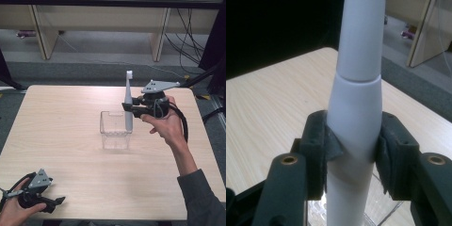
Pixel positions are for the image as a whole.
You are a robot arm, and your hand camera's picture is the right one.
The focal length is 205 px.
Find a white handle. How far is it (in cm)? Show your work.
Location: (353, 122)
Edges: (328, 112), (381, 113)
Size in the image = √((381 - 328)² + (113 - 112)²) = 53 px
Physical size ≈ 2.3 cm
Depth = focal length · physical size / size in the image = 205 · 2.3 / 53 = 8.9 cm
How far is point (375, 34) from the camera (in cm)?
7.0
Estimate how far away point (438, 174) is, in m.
0.06
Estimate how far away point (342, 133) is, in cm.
8.7
